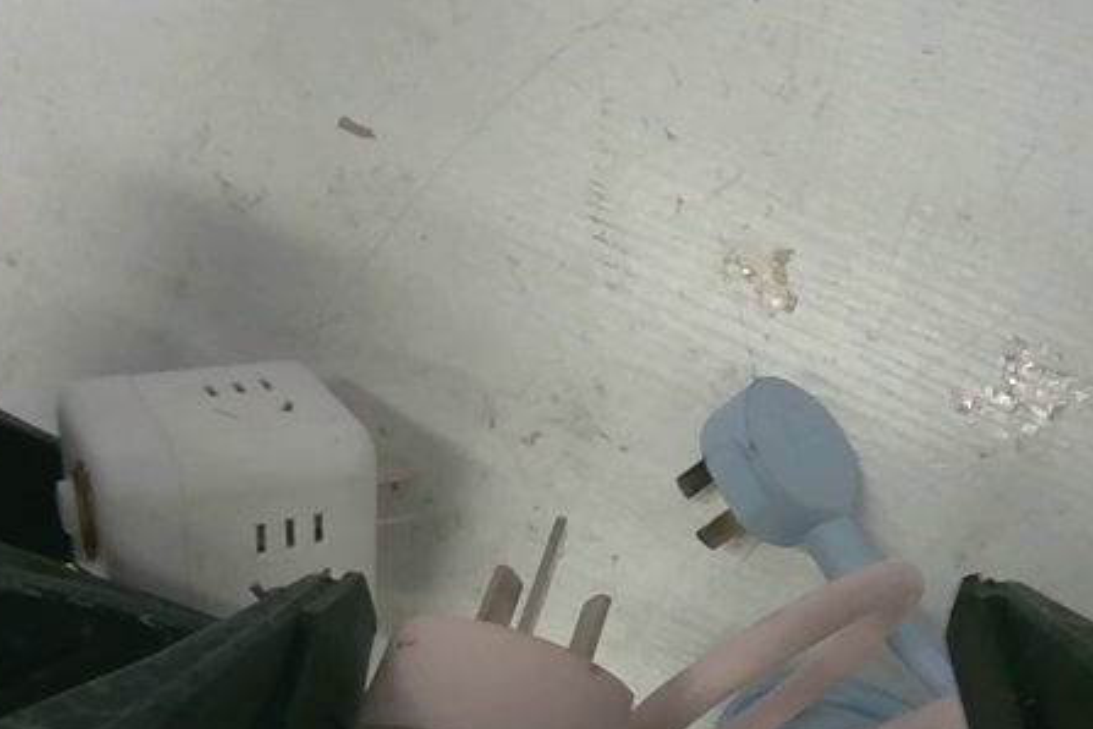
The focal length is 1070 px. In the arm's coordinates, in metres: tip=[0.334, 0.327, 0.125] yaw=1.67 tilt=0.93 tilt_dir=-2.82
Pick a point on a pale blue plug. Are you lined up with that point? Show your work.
Pale blue plug: at (776, 466)
Going straight down, the gripper lands at: (794, 552)
Error right in the image ≈ -0.003 m
Error up in the image ≈ 0.021 m
Image right, in the arm's axes = (cos(yaw), sin(yaw)) = (cos(1.67), sin(1.67)) = (-0.099, 0.995)
Image up, in the arm's axes = (-sin(yaw), cos(yaw)) = (-0.995, -0.099)
Move = error right * image right + error up * image up = -0.003 * (-0.099, 0.995) + 0.021 * (-0.995, -0.099) = (-0.021, -0.005) m
Goal = tip + move = (0.334, 0.327) + (-0.021, -0.005) = (0.313, 0.322) m
Distance to move = sqrt((-0.021)^2 + (-0.005)^2) = 0.022 m
Lined up (within 0.02 m)? 0.022 >= 0.02, so no
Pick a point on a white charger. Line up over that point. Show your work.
White charger: at (216, 492)
Going straight down, the gripper lands at: (794, 552)
Error right in the image ≈ -0.111 m
Error up in the image ≈ 0.015 m
Image right, in the arm's axes = (cos(yaw), sin(yaw)) = (cos(1.67), sin(1.67)) = (-0.099, 0.995)
Image up, in the arm's axes = (-sin(yaw), cos(yaw)) = (-0.995, -0.099)
Move = error right * image right + error up * image up = -0.111 * (-0.099, 0.995) + 0.015 * (-0.995, -0.099) = (-0.004, -0.112) m
Goal = tip + move = (0.334, 0.327) + (-0.004, -0.112) = (0.330, 0.215) m
Distance to move = sqrt((-0.004)^2 + (-0.112)^2) = 0.112 m
Lined up before the move (within 0.02 m)? 0.112 >= 0.02, so no
